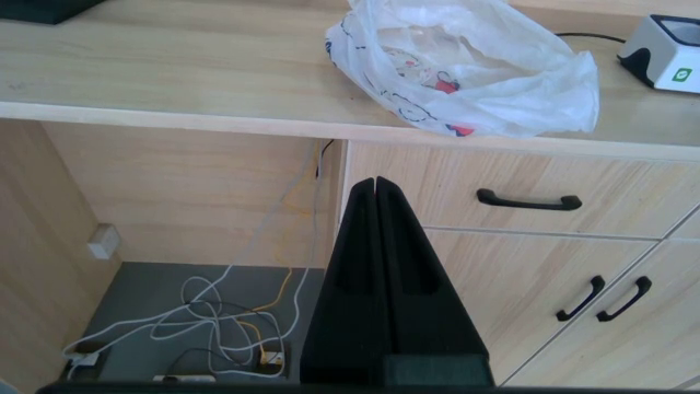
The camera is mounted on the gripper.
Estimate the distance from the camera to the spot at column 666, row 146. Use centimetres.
38.4

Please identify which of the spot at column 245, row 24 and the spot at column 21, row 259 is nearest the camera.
spot at column 245, row 24

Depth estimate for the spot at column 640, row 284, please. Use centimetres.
55.8

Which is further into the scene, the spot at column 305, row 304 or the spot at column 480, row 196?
spot at column 305, row 304

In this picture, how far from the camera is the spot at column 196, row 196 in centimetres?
103.8

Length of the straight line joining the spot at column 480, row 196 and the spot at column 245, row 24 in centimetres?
40.8

